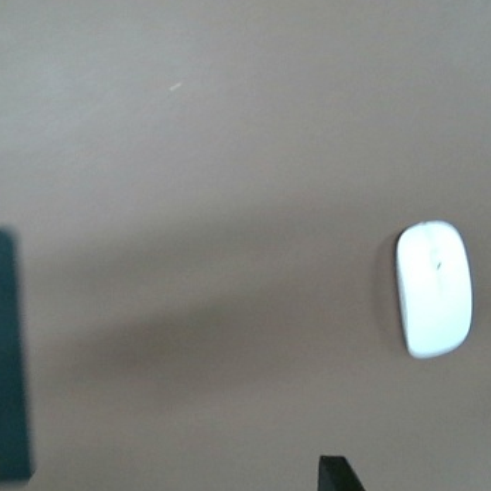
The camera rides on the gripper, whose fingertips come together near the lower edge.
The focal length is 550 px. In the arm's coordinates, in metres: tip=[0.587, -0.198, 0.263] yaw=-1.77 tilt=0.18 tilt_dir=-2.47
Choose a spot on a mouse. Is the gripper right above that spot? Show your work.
Mouse: pixel (435, 288)
Where the gripper would land: (131, 273)
Offset right in the picture ≈ 0.250 m
Offset up in the picture ≈ -0.023 m
Picture right, in the arm's axes = (cos(yaw), sin(yaw)) = (cos(-1.77), sin(-1.77)) = (-0.198, -0.980)
Picture up, in the arm's axes = (-sin(yaw), cos(yaw)) = (0.980, -0.198)
Move = offset right × picture right + offset up × picture up = 0.250 × (-0.198, -0.980) + (-0.023) × (0.980, -0.198) = (-0.072, -0.240) m
New position = tip + move = (0.587, -0.198) + (-0.072, -0.240) = (0.515, -0.438) m
Distance to move = √((-0.072)² + (-0.240)²) = 0.251 m
Lined up (within 0.02 m)? 0.251 ≥ 0.02, so no
